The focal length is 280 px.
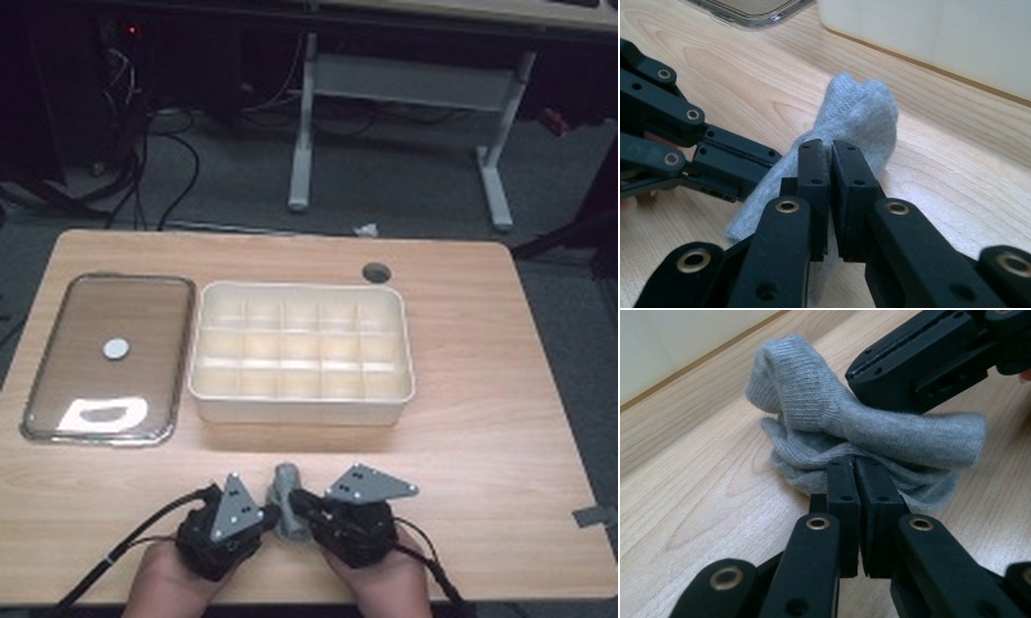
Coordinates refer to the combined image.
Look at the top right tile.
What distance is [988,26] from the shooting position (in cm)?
14.5

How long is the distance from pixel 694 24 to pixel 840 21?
0.513 ft

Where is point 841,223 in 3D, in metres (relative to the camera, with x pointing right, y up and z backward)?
(0.004, -0.019, -0.075)

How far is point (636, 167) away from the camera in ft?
0.309

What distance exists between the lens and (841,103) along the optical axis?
94 millimetres

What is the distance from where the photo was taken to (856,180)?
0.073m

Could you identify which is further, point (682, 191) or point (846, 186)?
point (682, 191)

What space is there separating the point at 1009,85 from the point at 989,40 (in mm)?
29

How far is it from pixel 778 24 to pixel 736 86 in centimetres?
8.6

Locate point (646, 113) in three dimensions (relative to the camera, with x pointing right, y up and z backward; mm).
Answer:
(-74, 17, -110)

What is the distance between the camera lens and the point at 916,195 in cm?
13.6

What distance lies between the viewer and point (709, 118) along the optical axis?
185mm

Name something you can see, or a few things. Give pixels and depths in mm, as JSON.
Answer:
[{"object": "sock", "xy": [861, 106], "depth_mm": 94}]

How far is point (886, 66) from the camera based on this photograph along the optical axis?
198 millimetres

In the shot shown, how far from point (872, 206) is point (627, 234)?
5.38 inches

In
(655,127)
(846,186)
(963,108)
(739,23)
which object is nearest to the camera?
(846,186)

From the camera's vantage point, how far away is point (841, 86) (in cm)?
9.4

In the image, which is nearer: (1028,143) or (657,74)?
(657,74)
